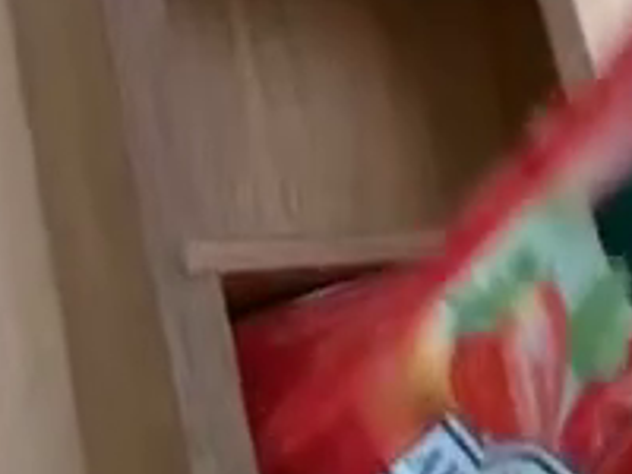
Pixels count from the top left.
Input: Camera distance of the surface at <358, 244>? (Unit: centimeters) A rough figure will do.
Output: 14
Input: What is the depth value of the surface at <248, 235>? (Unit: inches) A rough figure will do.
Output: 7
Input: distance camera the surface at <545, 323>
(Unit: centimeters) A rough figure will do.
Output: 11
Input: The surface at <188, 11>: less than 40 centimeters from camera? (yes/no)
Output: Yes.
